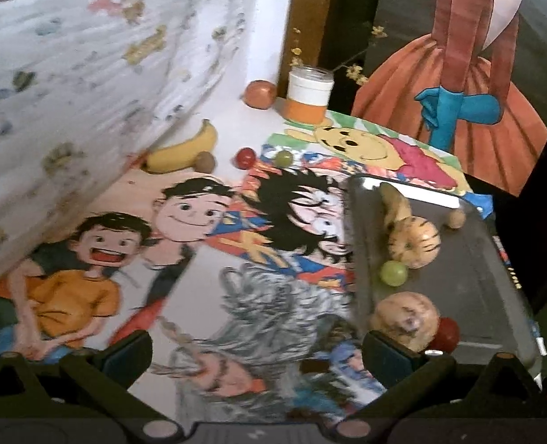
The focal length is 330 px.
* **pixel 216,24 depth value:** 0.389 metres
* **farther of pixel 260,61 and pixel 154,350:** pixel 260,61
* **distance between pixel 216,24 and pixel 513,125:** 0.820 metres
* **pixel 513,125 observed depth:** 0.722 metres
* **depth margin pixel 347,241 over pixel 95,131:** 0.088 metres
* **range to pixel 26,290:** 0.203 metres
